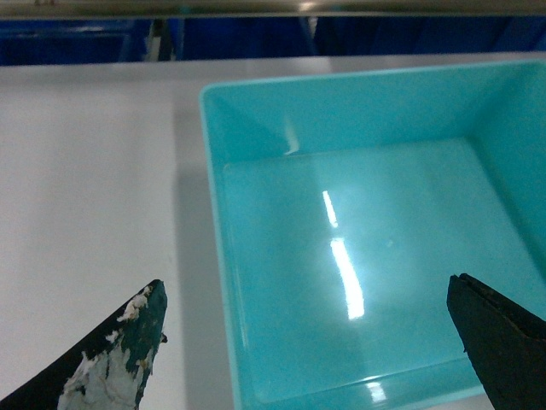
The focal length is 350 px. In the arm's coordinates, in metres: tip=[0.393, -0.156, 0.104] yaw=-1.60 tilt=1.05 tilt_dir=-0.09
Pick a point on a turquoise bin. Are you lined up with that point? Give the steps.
Turquoise bin: at (367, 248)
Where the gripper would land if lowered vertically: (271, 362)
Offset right in the picture ≈ 0.091 m
Offset up in the picture ≈ 0.098 m
Picture right, in the arm's axes = (cos(yaw), sin(yaw)) = (cos(-1.60), sin(-1.60)) = (-0.029, -1.000)
Picture up, in the arm's axes = (-sin(yaw), cos(yaw)) = (1.000, -0.029)
Move = offset right × picture right + offset up × picture up = 0.091 × (-0.029, -1.000) + 0.098 × (1.000, -0.029) = (0.095, -0.094) m
New position = tip + move = (0.393, -0.156) + (0.095, -0.094) = (0.488, -0.250) m
Distance to move = √(0.095² + (-0.094)²) = 0.134 m
Lined up (within 0.02 m)? 0.134 ≥ 0.02, so no
